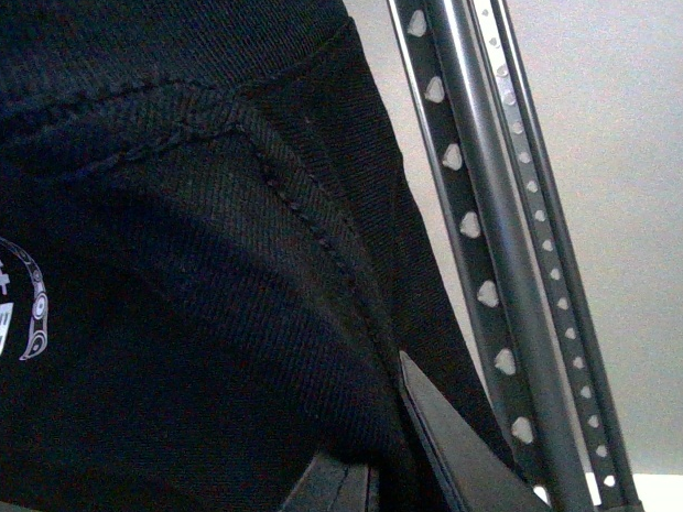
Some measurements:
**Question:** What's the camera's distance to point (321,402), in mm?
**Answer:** 66 millimetres

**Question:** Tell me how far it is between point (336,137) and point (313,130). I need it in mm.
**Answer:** 8 millimetres

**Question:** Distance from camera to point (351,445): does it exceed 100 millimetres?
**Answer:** no

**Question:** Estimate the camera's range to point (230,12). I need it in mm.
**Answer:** 89 millimetres

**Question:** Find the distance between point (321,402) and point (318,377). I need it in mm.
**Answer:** 4 millimetres

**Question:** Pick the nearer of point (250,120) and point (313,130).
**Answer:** point (250,120)

